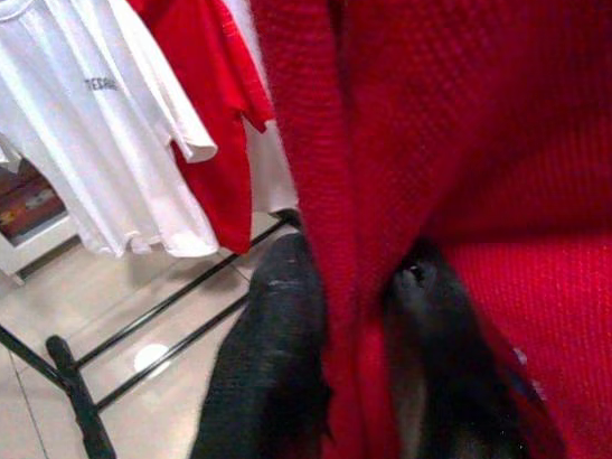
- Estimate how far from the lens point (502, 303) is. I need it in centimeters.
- Around 8.0 cm
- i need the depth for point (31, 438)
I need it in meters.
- Around 0.866 m
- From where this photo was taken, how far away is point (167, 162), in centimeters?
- Around 72.6 cm
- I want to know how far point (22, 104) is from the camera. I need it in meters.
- Around 0.668 m
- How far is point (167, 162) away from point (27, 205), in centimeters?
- Around 63.6 cm
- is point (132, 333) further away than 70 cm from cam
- Yep
